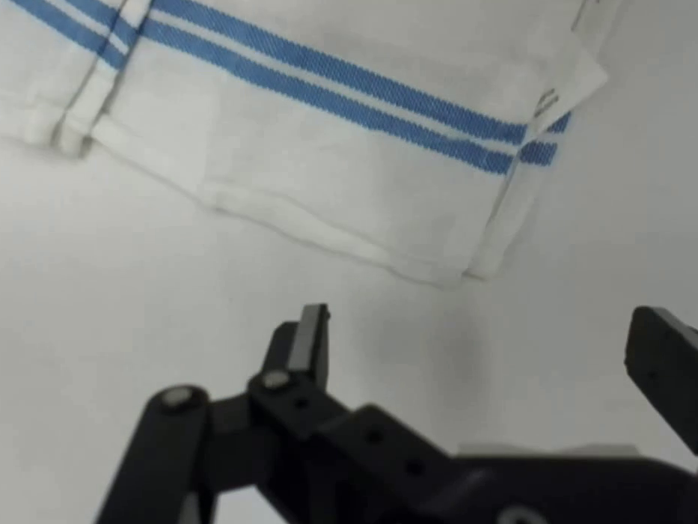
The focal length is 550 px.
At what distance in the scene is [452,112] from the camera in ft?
0.78

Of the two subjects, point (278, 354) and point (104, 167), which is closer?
point (278, 354)

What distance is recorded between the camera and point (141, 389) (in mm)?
348

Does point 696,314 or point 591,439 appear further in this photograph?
point 591,439

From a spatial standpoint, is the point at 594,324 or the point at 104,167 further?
the point at 104,167

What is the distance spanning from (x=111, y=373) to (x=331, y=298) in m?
0.16

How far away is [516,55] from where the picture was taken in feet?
0.74

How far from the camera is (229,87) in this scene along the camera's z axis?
0.27m

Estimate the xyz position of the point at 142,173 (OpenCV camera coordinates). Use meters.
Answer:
(-0.111, -0.048, 0.302)

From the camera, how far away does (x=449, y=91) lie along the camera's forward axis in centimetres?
23.7

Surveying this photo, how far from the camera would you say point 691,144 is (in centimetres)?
21.5

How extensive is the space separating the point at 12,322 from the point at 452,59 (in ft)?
1.05

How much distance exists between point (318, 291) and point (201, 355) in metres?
0.09

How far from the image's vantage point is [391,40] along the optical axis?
239mm

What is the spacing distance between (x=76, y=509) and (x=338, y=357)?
0.25 metres

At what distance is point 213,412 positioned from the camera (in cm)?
11.0

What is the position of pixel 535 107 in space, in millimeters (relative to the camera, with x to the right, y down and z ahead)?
(78, -65, 227)

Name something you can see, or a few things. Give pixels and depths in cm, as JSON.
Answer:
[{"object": "towel", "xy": [296, 135], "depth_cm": 26.3}]
